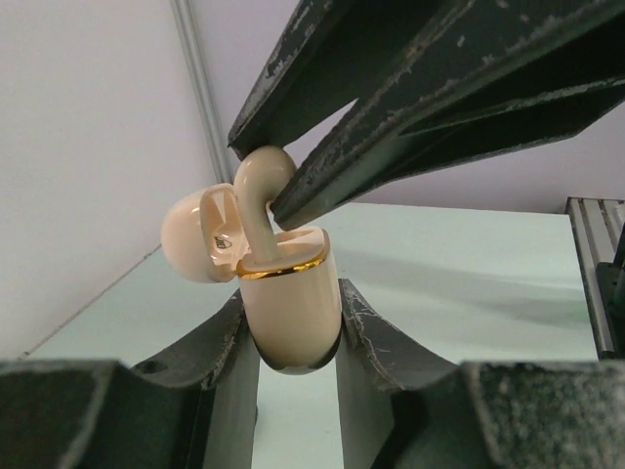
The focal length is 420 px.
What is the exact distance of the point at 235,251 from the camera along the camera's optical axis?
100mm

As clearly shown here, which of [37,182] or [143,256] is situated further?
[143,256]

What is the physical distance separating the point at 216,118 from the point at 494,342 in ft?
2.403

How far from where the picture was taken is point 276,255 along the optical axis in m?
0.095

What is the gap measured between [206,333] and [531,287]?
0.577 meters

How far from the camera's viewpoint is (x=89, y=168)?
0.682 m

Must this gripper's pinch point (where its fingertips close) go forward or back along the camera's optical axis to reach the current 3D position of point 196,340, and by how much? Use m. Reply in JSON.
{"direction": "back", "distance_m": 0.059}

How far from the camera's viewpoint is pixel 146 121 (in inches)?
31.00

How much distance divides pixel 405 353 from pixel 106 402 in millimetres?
58

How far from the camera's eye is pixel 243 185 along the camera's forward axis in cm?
9.5

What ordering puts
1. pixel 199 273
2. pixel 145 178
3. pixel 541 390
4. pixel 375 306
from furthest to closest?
1. pixel 145 178
2. pixel 375 306
3. pixel 199 273
4. pixel 541 390

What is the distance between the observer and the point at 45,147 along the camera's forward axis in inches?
24.17

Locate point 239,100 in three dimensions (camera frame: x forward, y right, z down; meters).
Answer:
(0.907, -0.158, -0.291)

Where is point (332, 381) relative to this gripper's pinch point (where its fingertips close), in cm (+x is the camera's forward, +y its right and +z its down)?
(33.0, 2.6, 14.8)

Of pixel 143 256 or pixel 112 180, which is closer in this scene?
pixel 112 180

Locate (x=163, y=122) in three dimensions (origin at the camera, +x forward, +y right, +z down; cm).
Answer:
(82.6, -29.6, -22.2)

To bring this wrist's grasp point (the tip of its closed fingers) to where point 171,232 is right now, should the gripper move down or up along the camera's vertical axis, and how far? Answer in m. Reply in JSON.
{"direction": "up", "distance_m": 0.020}

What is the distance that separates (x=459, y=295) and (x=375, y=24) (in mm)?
543

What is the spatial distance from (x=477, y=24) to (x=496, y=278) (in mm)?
595

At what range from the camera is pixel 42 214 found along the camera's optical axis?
2.023ft

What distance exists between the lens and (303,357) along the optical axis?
95 mm

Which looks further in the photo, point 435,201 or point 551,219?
point 435,201

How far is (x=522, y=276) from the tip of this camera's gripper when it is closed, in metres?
0.539

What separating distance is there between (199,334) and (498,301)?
0.541 meters

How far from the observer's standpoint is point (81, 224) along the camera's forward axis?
676mm

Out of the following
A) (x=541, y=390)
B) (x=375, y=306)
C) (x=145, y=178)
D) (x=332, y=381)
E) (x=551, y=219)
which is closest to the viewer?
(x=541, y=390)

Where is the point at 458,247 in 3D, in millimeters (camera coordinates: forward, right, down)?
(676, 233, 21)
